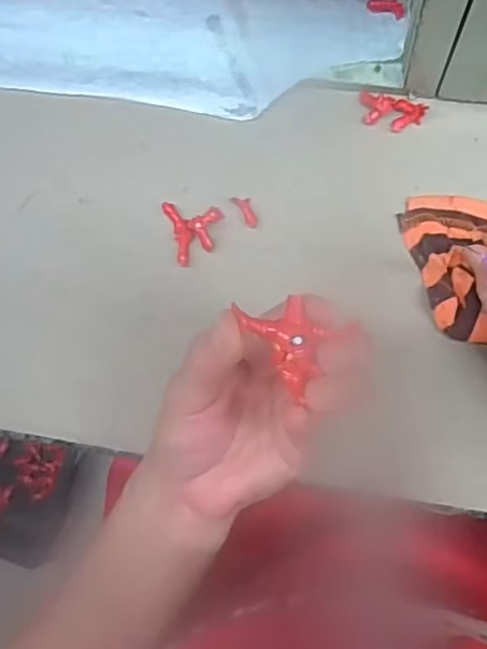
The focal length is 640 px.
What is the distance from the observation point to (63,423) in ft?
1.33

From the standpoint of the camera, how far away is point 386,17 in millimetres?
376

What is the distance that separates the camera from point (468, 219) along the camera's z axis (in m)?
0.37

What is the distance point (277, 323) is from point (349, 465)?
0.17m

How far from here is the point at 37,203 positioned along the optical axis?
1.363 ft

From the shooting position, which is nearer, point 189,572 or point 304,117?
point 189,572

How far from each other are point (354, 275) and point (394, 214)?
0.04 metres

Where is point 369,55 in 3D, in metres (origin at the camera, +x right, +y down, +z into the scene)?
(0.078, -0.166, 0.379)

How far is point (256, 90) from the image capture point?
1.299 feet

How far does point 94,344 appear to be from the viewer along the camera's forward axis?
0.41 meters

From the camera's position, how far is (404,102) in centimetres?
38.5

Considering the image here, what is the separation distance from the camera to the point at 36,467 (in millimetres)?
1112

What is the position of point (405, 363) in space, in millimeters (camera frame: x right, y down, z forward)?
(99, 23, 383)

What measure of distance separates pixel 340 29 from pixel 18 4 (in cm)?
20.7

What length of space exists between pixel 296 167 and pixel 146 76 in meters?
0.11

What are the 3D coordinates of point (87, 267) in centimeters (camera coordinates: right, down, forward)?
(-10.0, -3.8, 41.4)

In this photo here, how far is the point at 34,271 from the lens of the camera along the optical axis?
41.6 centimetres

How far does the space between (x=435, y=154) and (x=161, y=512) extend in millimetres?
262

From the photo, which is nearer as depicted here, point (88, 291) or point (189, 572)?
point (189, 572)

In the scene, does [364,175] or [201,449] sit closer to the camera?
[201,449]

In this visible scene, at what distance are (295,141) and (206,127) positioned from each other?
57 millimetres
